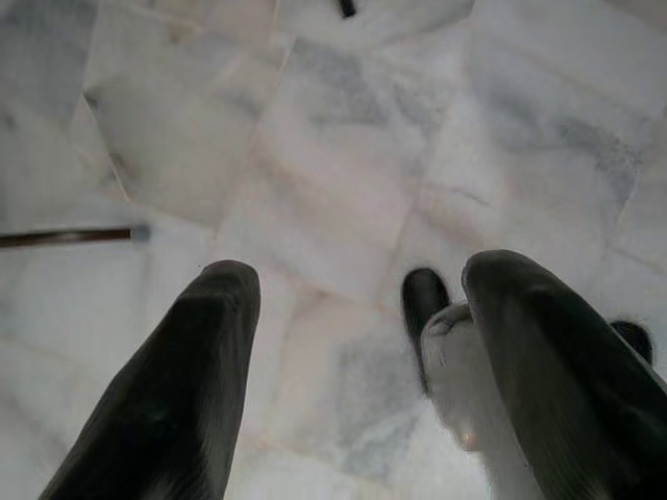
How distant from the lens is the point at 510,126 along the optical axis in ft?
2.03

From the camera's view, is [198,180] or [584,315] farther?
[198,180]

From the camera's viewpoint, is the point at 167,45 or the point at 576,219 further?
the point at 167,45

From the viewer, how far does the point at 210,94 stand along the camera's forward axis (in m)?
0.68

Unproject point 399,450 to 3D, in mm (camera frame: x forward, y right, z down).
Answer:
(616, 90, 294)

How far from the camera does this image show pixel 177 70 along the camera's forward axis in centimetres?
69.2

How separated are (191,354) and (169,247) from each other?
66.0 cm

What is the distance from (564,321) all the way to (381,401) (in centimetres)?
59.4

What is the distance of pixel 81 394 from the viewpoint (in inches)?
27.46

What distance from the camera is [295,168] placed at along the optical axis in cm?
65.3

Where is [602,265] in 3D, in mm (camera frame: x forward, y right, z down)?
(597, 374, 23)

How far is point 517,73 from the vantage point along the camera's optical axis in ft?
2.04

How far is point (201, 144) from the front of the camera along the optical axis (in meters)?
0.68

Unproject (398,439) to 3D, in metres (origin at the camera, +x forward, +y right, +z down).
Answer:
(0.616, 0.088, 0.277)

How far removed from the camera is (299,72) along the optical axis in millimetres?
660

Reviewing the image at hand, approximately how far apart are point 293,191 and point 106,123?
35.5cm

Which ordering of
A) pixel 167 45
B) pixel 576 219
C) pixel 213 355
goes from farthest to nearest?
pixel 167 45
pixel 576 219
pixel 213 355

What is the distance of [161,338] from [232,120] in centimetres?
65.8

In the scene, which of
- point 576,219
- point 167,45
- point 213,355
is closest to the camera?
point 213,355

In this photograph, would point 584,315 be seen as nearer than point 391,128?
Yes

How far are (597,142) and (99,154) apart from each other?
2.576 feet

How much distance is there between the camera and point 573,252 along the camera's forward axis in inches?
23.69

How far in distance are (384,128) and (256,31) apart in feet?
0.85
